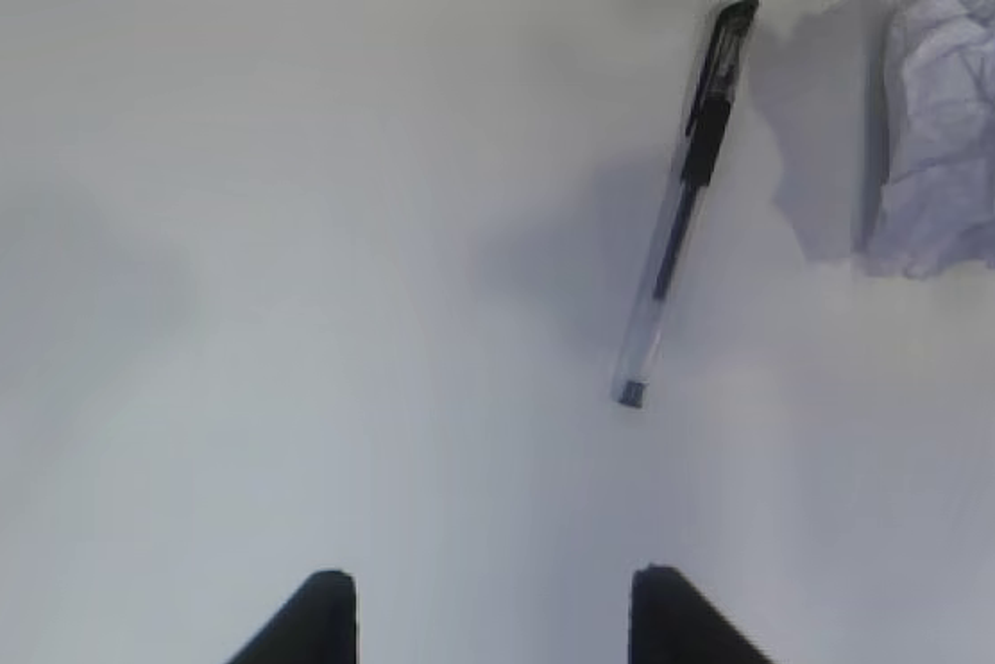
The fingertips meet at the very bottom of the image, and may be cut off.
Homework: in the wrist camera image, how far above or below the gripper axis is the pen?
Estimate: 6.1 centimetres up.
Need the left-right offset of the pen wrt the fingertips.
Something like 7.9 centimetres to the right.
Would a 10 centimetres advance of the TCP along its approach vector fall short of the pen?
Yes.
